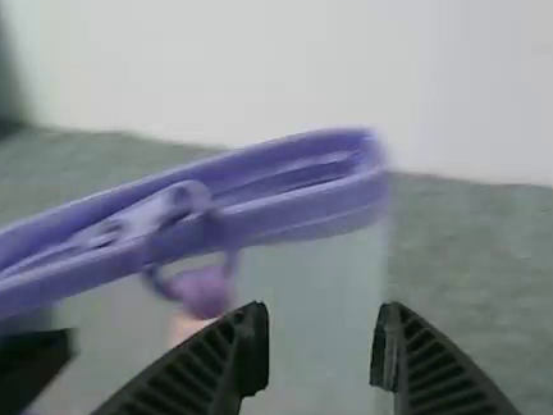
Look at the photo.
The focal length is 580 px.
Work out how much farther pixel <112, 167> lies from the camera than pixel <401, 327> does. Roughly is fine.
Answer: ~18 inches
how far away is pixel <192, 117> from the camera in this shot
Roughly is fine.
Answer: ~23 inches
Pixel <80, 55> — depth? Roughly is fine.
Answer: ~23 inches
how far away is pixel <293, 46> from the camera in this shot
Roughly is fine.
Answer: ~20 inches
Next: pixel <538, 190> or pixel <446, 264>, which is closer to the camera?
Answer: Pixel <446, 264>
